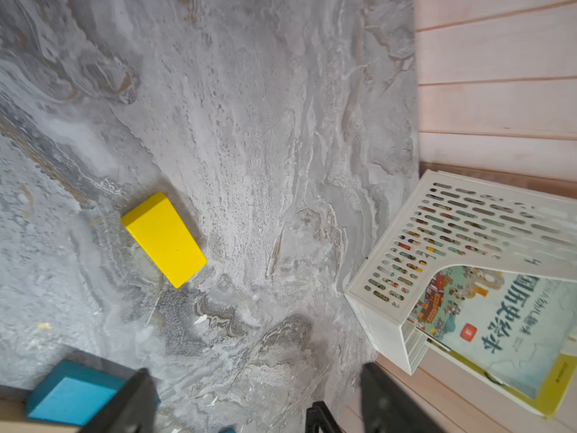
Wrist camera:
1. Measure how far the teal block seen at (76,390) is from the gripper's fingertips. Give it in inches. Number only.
5.8
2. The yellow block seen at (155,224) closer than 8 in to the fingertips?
yep
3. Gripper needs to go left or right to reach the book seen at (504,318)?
right
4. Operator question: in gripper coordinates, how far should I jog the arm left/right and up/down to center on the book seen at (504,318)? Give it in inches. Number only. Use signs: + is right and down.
(13.2, 6.6)
